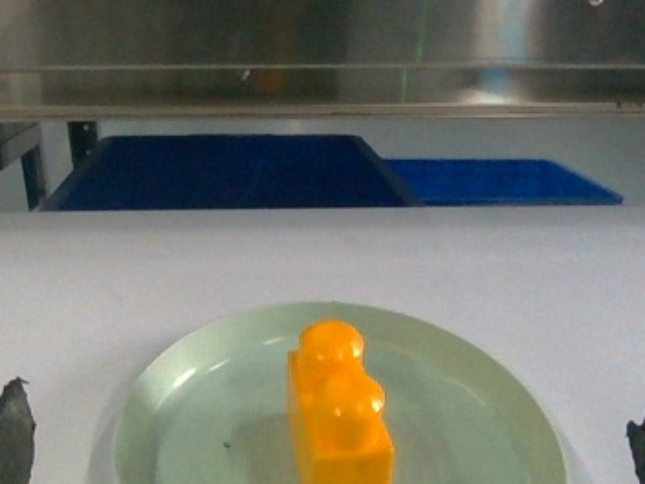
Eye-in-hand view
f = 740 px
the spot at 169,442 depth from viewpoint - 31 centimetres
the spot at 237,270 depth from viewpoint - 45 centimetres
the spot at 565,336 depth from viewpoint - 41 centimetres
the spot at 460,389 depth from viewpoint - 35 centimetres
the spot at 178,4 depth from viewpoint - 42 centimetres
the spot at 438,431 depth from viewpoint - 33 centimetres
